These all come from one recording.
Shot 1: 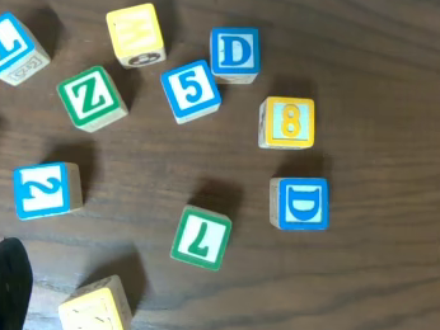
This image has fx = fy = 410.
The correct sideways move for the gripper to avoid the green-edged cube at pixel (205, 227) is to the right.
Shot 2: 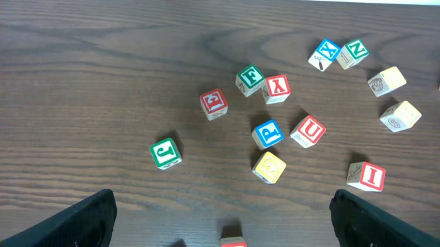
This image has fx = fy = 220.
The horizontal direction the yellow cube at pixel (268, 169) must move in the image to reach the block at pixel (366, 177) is right.
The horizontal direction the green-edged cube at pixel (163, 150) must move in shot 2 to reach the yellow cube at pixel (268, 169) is right.
